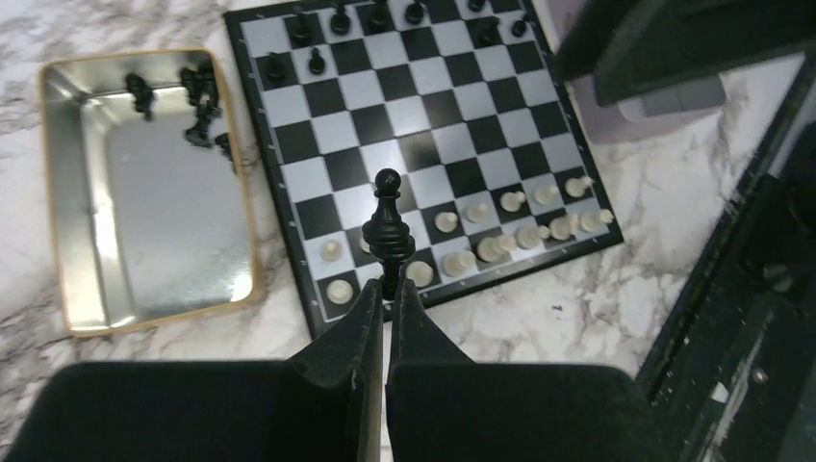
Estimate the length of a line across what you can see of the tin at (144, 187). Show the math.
Actual size ≈ 19.6 cm
Endpoints: (122, 54), (167, 321)
Size in the image = √((167 − 122)² + (321 − 54)²) = 271 px
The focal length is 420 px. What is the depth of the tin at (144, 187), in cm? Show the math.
Distance = focal length × actual size ÷ size in the image = 420 × 19.6 ÷ 271 = 30.4 cm
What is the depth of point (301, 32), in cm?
34.4
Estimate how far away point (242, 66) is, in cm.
33.9
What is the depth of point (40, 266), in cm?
30.4
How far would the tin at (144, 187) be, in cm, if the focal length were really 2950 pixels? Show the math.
Distance = focal length × actual size ÷ size in the image = 2950 × 19.6 ÷ 271 = 213.4 cm
